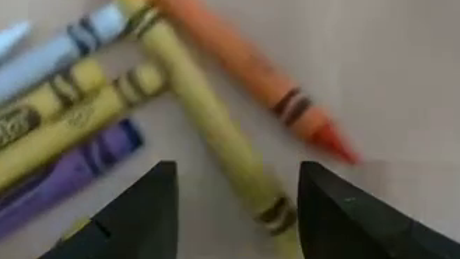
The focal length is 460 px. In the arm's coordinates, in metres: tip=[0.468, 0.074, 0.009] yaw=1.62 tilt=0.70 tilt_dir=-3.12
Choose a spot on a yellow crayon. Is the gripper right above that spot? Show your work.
Yellow crayon: pixel (207, 121)
Going straight down, the gripper lands at: (248, 189)
Offset right in the picture ≈ -0.009 m
Offset up in the picture ≈ 0.016 m
Picture right, in the arm's axes = (cos(yaw), sin(yaw)) = (cos(1.62), sin(1.62)) = (-0.049, 0.999)
Picture up, in the arm's axes = (-sin(yaw), cos(yaw)) = (-0.999, -0.049)
Move = offset right · picture right + offset up · picture up = -0.009 · (-0.049, 0.999) + 0.016 · (-0.999, -0.049) = (-0.016, -0.010) m
Goal = tip + move = (0.468, 0.074) + (-0.016, -0.010) = (0.452, 0.064) m
Distance to move = √((-0.016)² + (-0.010)²) = 0.019 m
Lined up (within 0.02 m)? 0.019 < 0.02, so yes
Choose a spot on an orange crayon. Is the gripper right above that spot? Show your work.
Orange crayon: pixel (228, 44)
Going straight down, the gripper lands at: (248, 189)
Offset right in the picture ≈ -0.004 m
Offset up in the picture ≈ 0.037 m
Picture right, in the arm's axes = (cos(yaw), sin(yaw)) = (cos(1.62), sin(1.62)) = (-0.049, 0.999)
Picture up, in the arm's axes = (-sin(yaw), cos(yaw)) = (-0.999, -0.049)
Move = offset right · picture right + offset up · picture up = -0.004 · (-0.049, 0.999) + 0.037 · (-0.999, -0.049) = (-0.037, -0.006) m
Goal = tip + move = (0.468, 0.074) + (-0.037, -0.006) = (0.431, 0.068) m
Distance to move = √((-0.037)² + (-0.006)²) = 0.037 m
Lined up (within 0.02 m)? 0.037 ≥ 0.02, so no
